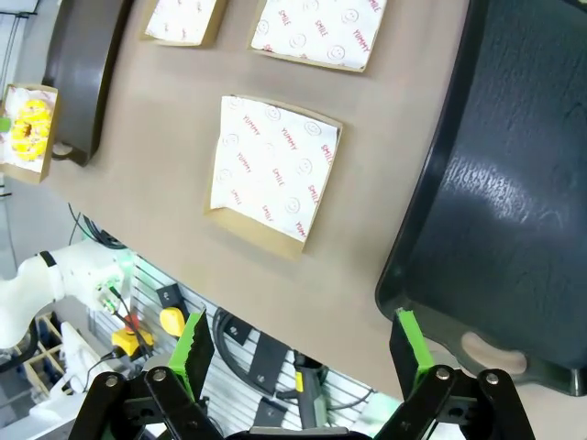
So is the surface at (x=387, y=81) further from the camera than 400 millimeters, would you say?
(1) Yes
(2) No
2
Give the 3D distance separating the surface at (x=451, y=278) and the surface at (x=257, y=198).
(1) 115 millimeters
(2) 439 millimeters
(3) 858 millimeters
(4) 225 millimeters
4
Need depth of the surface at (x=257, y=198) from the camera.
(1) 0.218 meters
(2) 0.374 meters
2
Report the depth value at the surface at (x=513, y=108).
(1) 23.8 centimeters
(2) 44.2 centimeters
1
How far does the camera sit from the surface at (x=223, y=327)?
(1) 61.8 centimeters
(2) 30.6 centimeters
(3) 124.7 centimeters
1
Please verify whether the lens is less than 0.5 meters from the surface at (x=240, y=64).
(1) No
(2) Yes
2
